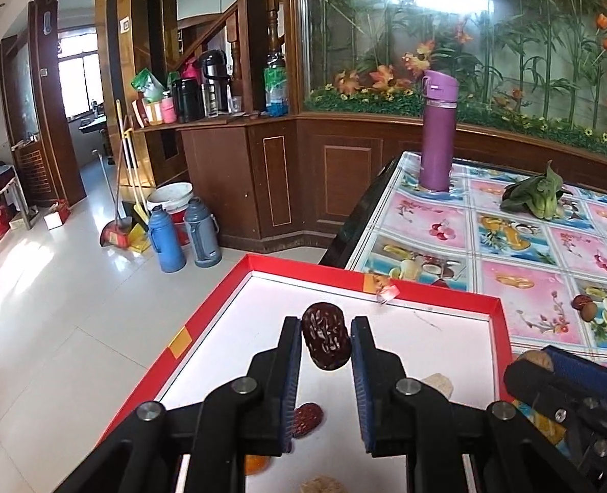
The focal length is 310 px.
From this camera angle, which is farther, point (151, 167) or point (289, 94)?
point (151, 167)

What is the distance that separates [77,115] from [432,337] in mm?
5134

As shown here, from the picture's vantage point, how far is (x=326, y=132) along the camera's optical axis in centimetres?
138.7

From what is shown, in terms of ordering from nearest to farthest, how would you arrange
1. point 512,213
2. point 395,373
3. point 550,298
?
point 395,373 → point 550,298 → point 512,213

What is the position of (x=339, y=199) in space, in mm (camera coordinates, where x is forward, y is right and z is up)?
(1555, 178, 234)

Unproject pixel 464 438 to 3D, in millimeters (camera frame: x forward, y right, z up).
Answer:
(61, 40, -49)

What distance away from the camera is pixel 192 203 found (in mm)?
1535

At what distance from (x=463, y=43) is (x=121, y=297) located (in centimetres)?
203.9

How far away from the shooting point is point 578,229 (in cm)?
40.4

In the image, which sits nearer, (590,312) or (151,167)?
(590,312)

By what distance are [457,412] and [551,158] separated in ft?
4.861

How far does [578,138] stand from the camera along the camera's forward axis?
976 mm

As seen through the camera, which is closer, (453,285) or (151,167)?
(453,285)

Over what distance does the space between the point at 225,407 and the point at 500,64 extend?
152.9 centimetres

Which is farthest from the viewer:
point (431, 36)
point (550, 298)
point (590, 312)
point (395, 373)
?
point (431, 36)

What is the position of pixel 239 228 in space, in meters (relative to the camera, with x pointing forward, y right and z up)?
(1.686, -0.351, 0.099)

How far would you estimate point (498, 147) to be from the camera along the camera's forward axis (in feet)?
3.626

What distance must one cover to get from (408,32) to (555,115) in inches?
30.73

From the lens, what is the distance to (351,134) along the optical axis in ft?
4.413

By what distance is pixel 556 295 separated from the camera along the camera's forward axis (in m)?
0.286

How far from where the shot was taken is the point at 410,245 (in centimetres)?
39.1

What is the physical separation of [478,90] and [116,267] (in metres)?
2.165

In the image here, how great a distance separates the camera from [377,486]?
5.89 inches
